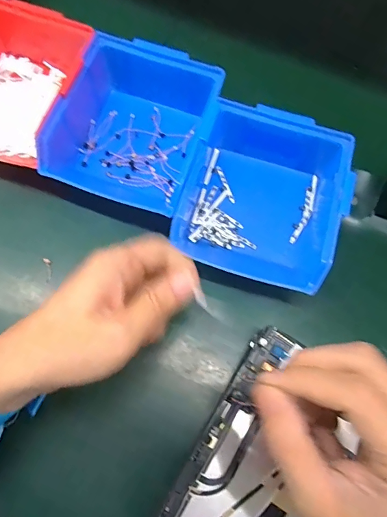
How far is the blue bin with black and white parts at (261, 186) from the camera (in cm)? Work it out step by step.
Endpoints: (299, 116), (244, 277)
Real size ~ 14.8 cm
Size in the image = sqrt((299 - 244)**2 + (277 - 116)**2) = 170 px
Focal length ~ 400 px
Distance = focal length * real size / size in the image = 400 * 14.8 / 170 = 34.8 cm
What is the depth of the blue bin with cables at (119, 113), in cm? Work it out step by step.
Endpoints: (155, 44), (98, 195)
Real size ~ 14.5 cm
Size in the image = sqrt((155 - 98)**2 + (195 - 44)**2) = 161 px
Distance = focal length * real size / size in the image = 400 * 14.5 / 161 = 36.0 cm
